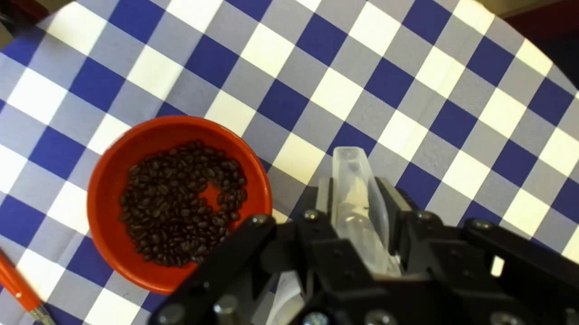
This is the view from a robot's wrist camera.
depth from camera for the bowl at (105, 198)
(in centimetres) ~30.5cm
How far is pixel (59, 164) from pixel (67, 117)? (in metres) ~0.051m
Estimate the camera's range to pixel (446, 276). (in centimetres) ~9.0cm
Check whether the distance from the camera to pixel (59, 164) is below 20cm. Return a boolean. false
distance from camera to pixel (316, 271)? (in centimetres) ~9.6cm
